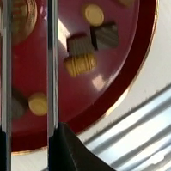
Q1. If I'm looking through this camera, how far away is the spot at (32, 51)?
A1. Relative to the camera, the spot at (32, 51) sits at a depth of 35.1cm.

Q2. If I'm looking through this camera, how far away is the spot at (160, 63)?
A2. Relative to the camera, the spot at (160, 63) sits at a depth of 38.4cm.

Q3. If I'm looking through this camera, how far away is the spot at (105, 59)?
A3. Relative to the camera, the spot at (105, 59) sits at a depth of 36.7cm.

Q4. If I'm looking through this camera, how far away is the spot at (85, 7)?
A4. Relative to the camera, the spot at (85, 7) sits at a depth of 33.5cm.

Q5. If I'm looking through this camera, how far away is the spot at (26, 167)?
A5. Relative to the camera, the spot at (26, 167) sits at a depth of 39.5cm.

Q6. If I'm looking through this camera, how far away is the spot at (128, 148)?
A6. Relative to the camera, the spot at (128, 148) sits at a depth of 40.9cm.

